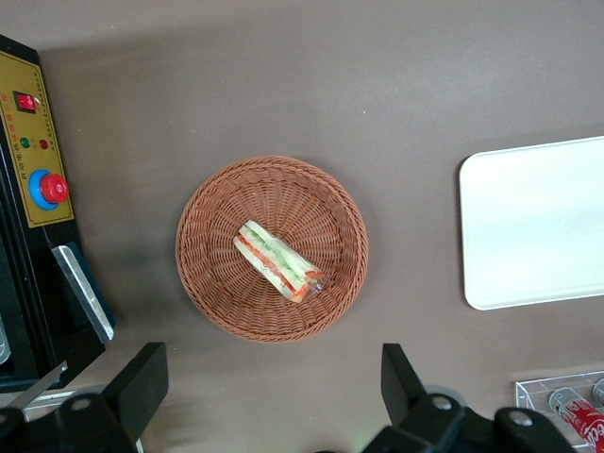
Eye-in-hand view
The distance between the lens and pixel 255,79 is 56 cm.
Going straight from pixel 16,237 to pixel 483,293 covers 70 cm.
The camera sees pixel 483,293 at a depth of 62 cm.
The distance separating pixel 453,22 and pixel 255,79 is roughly 31 cm.
